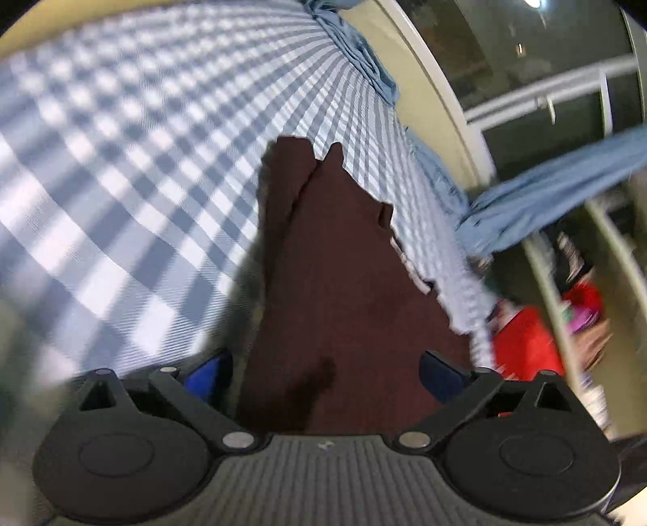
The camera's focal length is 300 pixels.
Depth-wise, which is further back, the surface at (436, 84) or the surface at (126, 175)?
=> the surface at (436, 84)
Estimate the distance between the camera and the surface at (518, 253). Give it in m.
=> 1.423 meters
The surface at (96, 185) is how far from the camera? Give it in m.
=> 0.083 meters
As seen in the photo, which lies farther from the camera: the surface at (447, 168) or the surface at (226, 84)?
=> the surface at (447, 168)
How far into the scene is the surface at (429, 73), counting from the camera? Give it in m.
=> 1.041 meters
